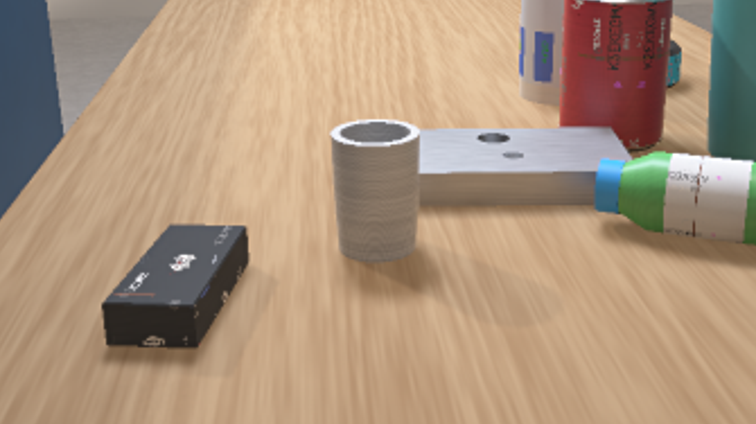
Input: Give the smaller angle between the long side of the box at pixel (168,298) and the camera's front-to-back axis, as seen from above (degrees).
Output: 8
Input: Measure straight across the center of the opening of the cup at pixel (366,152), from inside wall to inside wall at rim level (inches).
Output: 1.5
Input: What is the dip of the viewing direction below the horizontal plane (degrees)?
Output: 22
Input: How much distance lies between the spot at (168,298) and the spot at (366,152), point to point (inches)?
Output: 4.8
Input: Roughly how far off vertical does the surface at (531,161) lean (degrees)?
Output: 89
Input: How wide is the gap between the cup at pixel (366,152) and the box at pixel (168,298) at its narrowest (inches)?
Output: 1.8
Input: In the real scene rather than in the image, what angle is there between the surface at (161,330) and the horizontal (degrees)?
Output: 90
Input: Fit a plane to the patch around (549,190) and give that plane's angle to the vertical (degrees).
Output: 0
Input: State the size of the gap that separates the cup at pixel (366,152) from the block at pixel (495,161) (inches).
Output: 1.4
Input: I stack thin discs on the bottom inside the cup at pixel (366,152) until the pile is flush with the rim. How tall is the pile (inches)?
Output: 2.3
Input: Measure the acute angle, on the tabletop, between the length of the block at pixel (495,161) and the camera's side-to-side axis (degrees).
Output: 1
